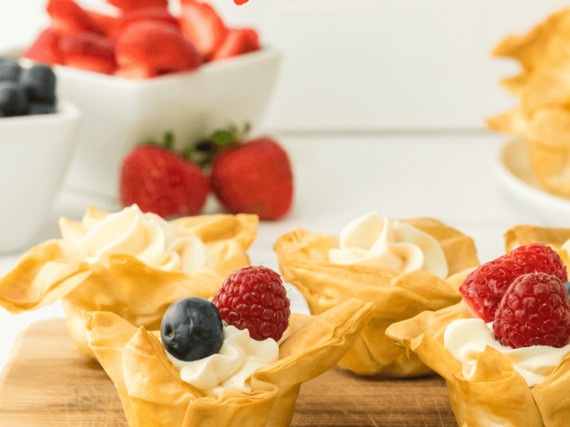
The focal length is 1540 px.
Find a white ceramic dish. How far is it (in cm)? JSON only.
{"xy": [158, 112], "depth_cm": 57.8}
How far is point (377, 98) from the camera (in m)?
0.723
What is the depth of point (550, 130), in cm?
56.8
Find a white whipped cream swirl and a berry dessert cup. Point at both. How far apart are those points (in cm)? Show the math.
White whipped cream swirl: pixel (135, 241), depth ≈ 44.5 cm
Berry dessert cup: pixel (220, 368), depth ≈ 39.1 cm
Gap in the image plane ≈ 4.0 cm
Depth gap = 44.5 − 39.1 = 5.4 cm
Straight-line distance = √(gap in the image plane² + depth gap²) = √(4.0² + 5.4²) = 6.7 cm
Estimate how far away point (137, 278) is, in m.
0.430
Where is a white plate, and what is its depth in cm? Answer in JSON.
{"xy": [540, 197], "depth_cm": 55.0}
